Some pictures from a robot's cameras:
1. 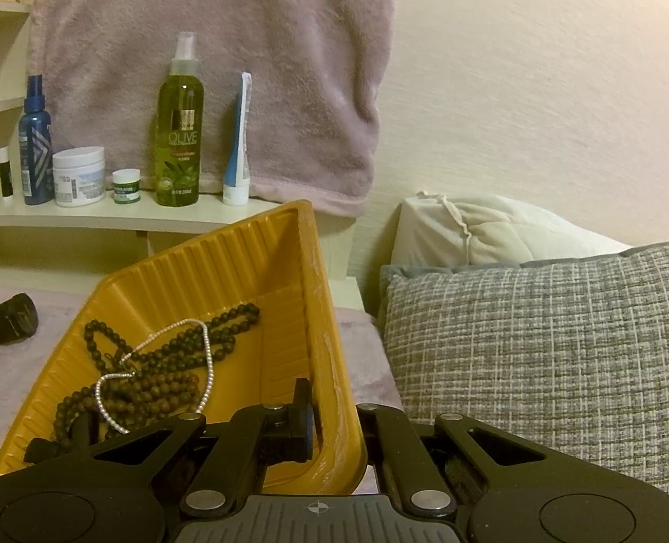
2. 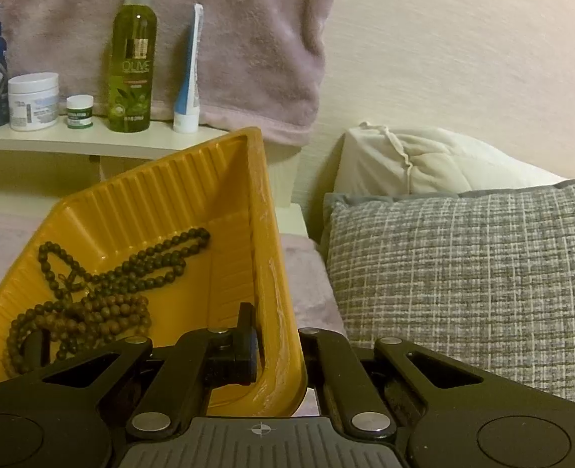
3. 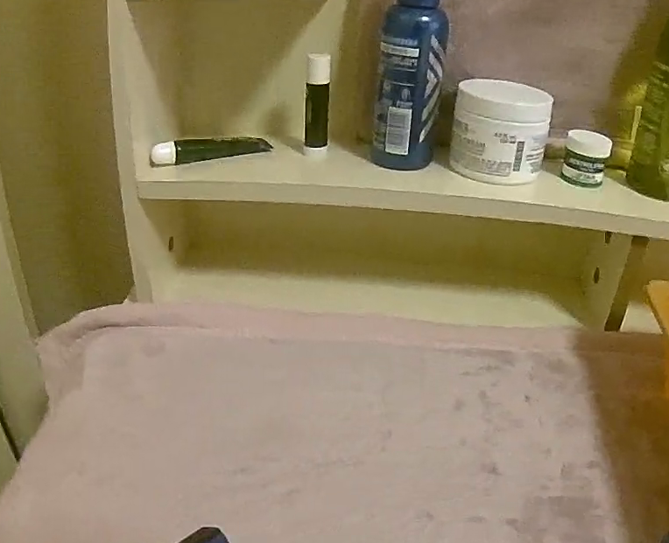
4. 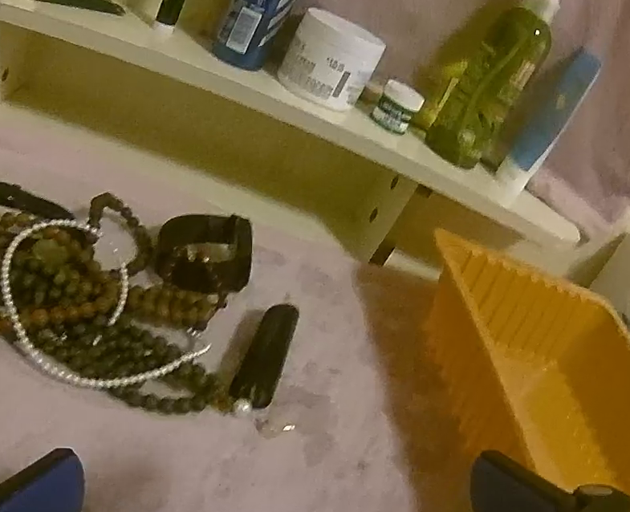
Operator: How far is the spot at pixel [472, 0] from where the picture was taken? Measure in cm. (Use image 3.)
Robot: 39.0 centimeters.
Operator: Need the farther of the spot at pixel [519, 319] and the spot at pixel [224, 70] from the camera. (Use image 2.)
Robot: The spot at pixel [224, 70].
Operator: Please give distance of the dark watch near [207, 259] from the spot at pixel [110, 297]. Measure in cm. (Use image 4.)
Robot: 6.7 centimeters.
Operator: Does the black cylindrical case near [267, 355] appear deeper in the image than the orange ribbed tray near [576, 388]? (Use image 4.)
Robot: No.
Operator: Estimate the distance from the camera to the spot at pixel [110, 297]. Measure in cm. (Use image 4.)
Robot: 27.3 centimeters.
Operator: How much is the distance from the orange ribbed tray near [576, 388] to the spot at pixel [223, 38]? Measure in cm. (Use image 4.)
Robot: 38.2 centimeters.
